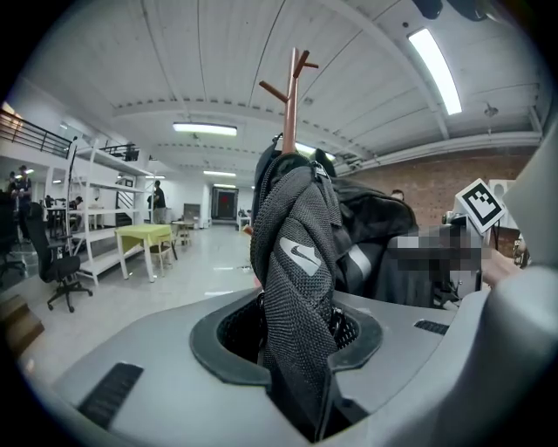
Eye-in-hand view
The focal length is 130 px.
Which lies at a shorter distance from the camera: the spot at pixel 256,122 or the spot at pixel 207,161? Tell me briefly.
The spot at pixel 256,122.

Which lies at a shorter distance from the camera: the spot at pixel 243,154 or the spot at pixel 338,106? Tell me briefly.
The spot at pixel 338,106.

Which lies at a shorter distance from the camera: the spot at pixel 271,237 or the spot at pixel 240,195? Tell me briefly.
The spot at pixel 271,237.

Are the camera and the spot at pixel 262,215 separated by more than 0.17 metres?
No.

